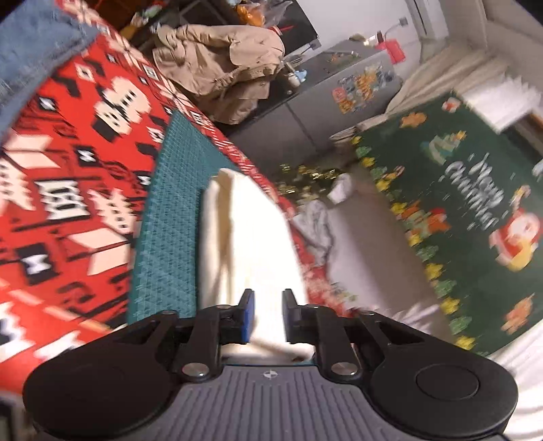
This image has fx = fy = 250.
Give me the depth of the cream garment at [244, 237]. [centimetres] Reply in plain English. -> 23.8 cm, roughly.
The point at [430, 128] closer than 80 cm to the lens? -> No
What is the Euclidean distance between the point at [430, 128] and the cream garment at [244, 237]? [centimetres] Reply in plain English. -> Estimated: 155.1 cm.
What's the distance from my viewpoint to the point at [143, 103]? [centimetres] Reply in plain English. -> It's about 27.4 cm away.
Which is at a greater distance from the camera, the point at [253, 89] or the point at [315, 175]? Reply in plain English. -> The point at [315, 175], I'd say.
Camera-to-point at [450, 231] range? [centimetres] Reply in plain English. -> Roughly 96.8 cm.
Estimate how far from the lens the point at [338, 73] is. [centimetres] Reply in plain English. -> 132.5 cm from the camera.
Is it more than 300 cm from the camera to the point at [347, 198]? -> No
